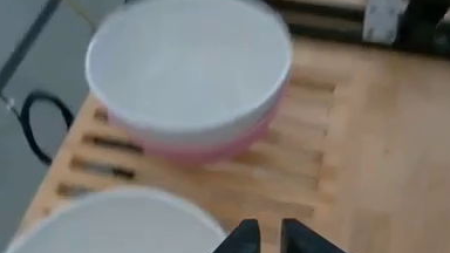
Input: Would the hand remain short of the white bowl near column 188, row 57 following a 11 centimeters forward move along its axis? (Y/N)
Output: Y
Input: Up or down relative to the camera picture to get the arm pointing at the white bowl near column 188, row 57? Reply in plain English.
Output: Up, in the camera frame.
Input: Determine whether the white bowl near column 188, row 57 is positioned to the right of the gripper in the frame. (Y/N)
Output: N
